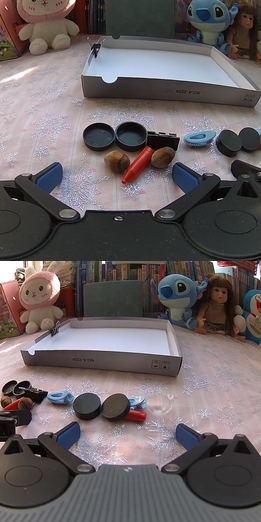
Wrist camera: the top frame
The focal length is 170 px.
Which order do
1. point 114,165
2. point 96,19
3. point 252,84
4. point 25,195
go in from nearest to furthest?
point 25,195
point 114,165
point 252,84
point 96,19

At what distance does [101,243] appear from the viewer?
1.80 inches

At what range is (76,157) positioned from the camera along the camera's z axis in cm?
16.0

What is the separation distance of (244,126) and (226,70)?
18.3 centimetres

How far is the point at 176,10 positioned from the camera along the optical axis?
1.587 ft

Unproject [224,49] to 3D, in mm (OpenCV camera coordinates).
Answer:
(295, -244, 418)

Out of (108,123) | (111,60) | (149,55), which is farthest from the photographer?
(149,55)

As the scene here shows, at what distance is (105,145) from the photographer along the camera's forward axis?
0.558ft

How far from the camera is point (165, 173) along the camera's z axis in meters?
0.155

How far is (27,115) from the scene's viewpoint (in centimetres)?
19.5

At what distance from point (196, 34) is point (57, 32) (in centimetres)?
46.9

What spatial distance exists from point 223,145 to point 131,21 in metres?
0.440

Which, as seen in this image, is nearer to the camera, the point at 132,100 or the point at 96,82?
the point at 96,82

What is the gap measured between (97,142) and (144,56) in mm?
258

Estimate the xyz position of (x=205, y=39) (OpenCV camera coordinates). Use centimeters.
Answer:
(24.8, -28.8, 44.9)

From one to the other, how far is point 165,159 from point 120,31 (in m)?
0.438

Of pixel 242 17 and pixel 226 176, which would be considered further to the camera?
pixel 242 17

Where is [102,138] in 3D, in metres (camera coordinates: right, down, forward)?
(-0.029, 0.009, 0.175)

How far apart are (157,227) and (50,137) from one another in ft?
0.515

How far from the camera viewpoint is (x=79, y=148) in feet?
0.551

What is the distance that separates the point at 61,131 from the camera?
181 mm

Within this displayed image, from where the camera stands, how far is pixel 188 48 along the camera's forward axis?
385mm

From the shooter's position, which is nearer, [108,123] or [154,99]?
[108,123]
